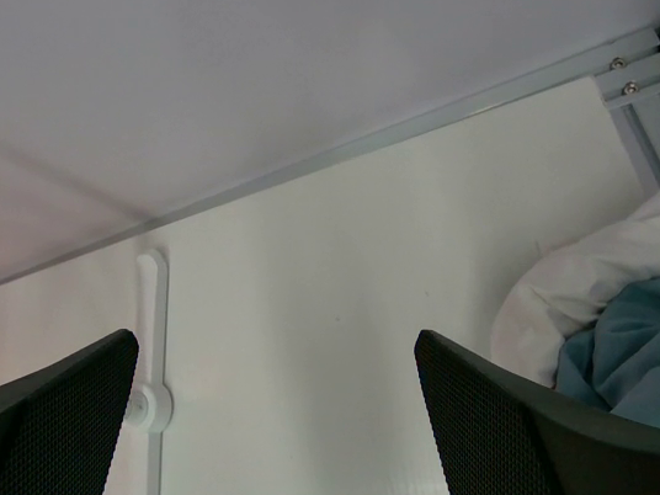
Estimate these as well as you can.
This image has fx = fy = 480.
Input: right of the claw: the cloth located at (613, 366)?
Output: Yes
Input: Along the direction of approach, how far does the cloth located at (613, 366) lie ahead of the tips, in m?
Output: 0.056 m
